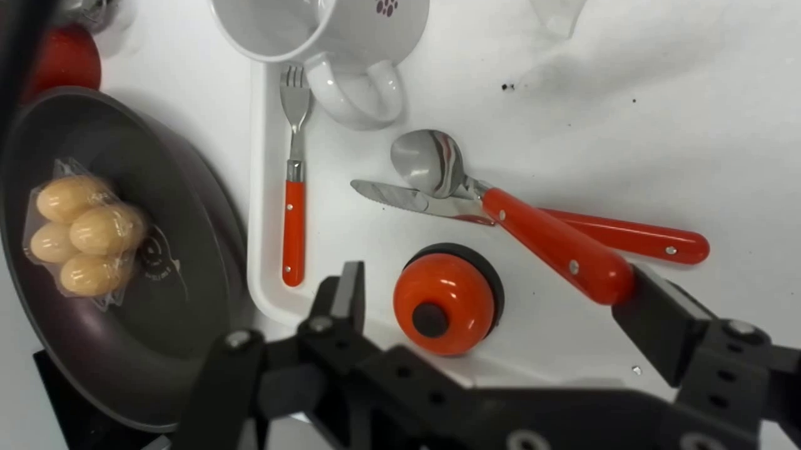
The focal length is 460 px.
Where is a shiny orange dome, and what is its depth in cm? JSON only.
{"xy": [454, 282], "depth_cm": 27.1}
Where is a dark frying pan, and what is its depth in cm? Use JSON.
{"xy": [169, 344], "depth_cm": 47.2}
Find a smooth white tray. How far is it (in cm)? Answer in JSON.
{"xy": [258, 188], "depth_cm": 35.1}
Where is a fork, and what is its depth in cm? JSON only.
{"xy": [295, 219], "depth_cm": 35.5}
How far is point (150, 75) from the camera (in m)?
0.41
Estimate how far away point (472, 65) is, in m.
0.28
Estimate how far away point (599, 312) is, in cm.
27.3
